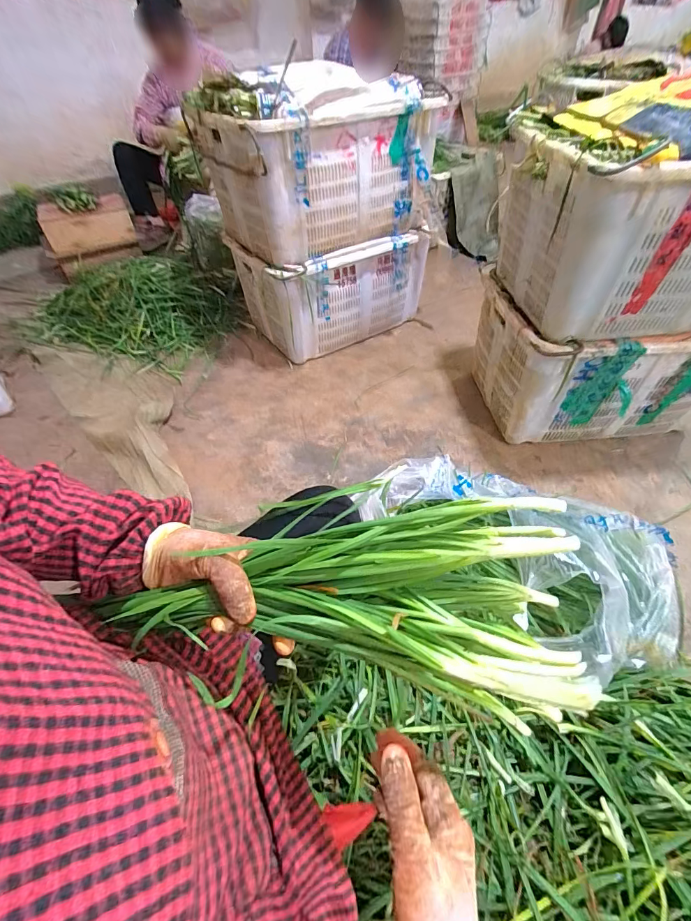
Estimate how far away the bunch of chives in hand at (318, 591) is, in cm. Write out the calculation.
Opposite edges: (96, 614), (581, 544)
Physical size: about 39.8 cm
Size in the image = sqrt((581 - 96)^2 + (614 - 544)^2) = 490 px
Focal length: about 390 px
Distance from the camera = focal length * physical size / size in the image = 390 * 39.8 / 490 = 31.7 cm
